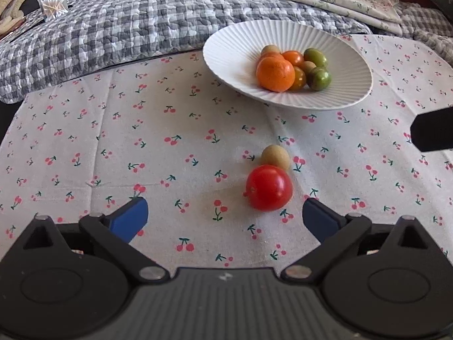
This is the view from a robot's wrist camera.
**Looking at the small tan fruit at (275,155), would the white ribbed plate at (230,51) have to come closer to the camera or go farther from it to end up there?**
closer

**Estimate the width of the red tomato at (269,187): is it below 8.4 centimetres?**
yep

**does moving the white ribbed plate at (230,51) to the red tomato at (269,187) mean bringing it closer to the camera or farther from the camera?**
closer

**In this photo, which way must the white ribbed plate at (230,51) travel vertically to reach the red tomato at (269,187): up or down?**
down

**In the displayed image, does the small tan fruit at (275,155) lie down or up relative to the white ribbed plate at (230,51)?**
down

